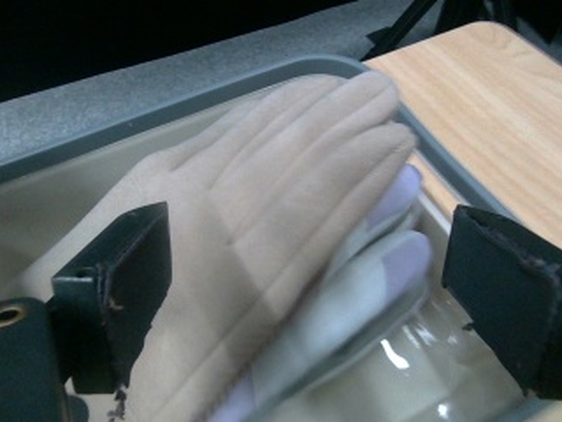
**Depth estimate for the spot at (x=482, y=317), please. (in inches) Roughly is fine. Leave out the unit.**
3

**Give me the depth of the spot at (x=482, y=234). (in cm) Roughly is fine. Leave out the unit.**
8

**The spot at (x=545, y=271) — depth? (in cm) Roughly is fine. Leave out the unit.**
7

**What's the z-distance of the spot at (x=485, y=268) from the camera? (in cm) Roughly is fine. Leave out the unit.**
8

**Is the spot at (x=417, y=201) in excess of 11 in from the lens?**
no

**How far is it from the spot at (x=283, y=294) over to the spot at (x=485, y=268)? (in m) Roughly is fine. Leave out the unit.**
0.07

